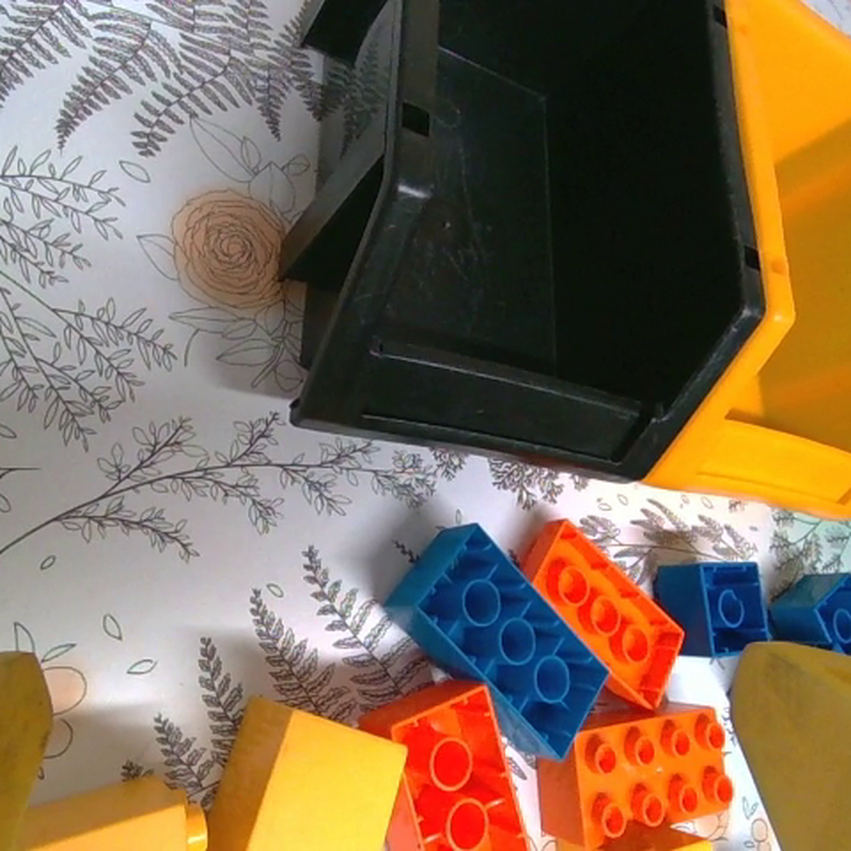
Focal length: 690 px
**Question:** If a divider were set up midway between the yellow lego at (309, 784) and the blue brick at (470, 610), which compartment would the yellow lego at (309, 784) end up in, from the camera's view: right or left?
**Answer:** left

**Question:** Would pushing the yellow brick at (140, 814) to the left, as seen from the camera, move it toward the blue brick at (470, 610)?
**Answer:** no

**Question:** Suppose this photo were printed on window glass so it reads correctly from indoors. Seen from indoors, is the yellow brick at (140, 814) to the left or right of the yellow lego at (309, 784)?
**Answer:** left

